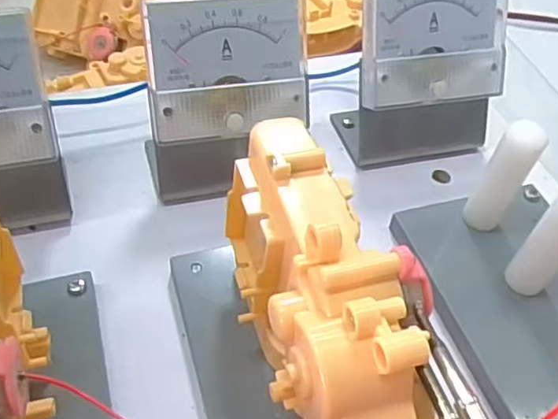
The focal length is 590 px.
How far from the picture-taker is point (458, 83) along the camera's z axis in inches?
10.35

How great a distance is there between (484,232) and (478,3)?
3.90 inches

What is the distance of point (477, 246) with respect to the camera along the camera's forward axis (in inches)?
9.59

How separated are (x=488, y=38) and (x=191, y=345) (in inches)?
7.25

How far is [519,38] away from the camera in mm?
481

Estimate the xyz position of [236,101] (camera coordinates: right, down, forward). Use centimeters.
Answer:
(-1.7, -4.4, 23.6)

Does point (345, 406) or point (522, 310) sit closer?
point (345, 406)

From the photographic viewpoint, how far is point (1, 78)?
206 mm

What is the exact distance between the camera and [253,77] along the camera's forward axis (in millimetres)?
237

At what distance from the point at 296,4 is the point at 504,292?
0.451 ft

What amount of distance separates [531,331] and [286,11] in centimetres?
15.2

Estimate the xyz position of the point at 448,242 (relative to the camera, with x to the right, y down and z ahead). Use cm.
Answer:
(6.8, 1.3, 24.4)

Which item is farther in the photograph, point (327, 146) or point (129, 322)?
point (327, 146)

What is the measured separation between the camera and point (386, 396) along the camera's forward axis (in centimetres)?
13.5

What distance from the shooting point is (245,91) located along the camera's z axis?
0.777ft

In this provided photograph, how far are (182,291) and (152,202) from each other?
5.1 centimetres

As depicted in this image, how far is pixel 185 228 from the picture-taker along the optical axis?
24.7 cm

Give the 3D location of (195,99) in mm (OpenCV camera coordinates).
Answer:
(-33, -44, 232)

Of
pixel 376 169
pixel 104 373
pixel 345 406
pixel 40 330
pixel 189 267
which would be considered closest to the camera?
pixel 345 406

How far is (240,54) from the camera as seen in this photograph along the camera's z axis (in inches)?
9.19

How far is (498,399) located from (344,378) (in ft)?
0.31

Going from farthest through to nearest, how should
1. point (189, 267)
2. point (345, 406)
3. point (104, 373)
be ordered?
point (189, 267), point (104, 373), point (345, 406)

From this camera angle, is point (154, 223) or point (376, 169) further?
point (376, 169)
